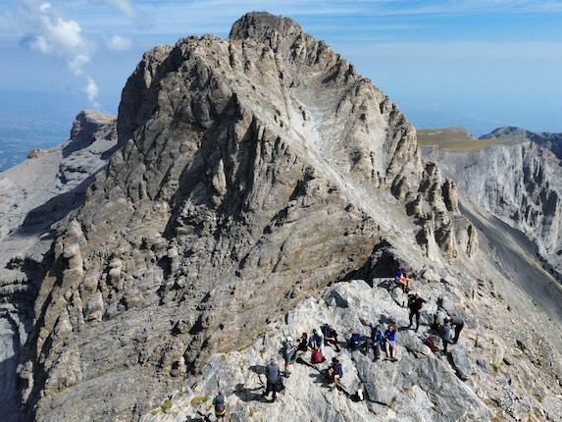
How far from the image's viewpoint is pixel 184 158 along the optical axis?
47453mm

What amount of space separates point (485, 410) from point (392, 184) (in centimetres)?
3753

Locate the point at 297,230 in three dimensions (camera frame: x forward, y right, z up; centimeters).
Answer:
(3913, 162, -183)

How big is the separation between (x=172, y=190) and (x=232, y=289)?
51.7ft

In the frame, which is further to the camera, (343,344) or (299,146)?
(299,146)

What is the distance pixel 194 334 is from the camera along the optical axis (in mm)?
36849

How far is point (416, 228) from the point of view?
5153cm

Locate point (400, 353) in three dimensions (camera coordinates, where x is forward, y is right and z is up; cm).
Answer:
(2460, 730, -869)

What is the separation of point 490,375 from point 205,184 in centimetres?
3271

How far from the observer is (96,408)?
35.7 metres

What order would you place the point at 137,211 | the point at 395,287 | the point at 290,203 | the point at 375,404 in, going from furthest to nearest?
the point at 137,211, the point at 290,203, the point at 395,287, the point at 375,404

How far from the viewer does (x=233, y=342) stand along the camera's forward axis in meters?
35.8

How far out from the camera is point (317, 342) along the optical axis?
24.2 metres

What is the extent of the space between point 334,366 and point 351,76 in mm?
54579

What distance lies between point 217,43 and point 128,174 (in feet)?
70.8

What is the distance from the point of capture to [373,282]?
1236 inches

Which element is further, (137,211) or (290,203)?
(137,211)

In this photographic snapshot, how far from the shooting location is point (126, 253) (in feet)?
146

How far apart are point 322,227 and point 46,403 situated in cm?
2991

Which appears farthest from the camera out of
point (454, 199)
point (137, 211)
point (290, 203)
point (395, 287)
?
point (454, 199)

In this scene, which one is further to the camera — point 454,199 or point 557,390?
point 454,199

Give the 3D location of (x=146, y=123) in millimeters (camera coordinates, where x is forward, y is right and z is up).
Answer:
(50649, -16518, 10817)

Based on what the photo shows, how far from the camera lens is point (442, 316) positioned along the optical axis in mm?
26532
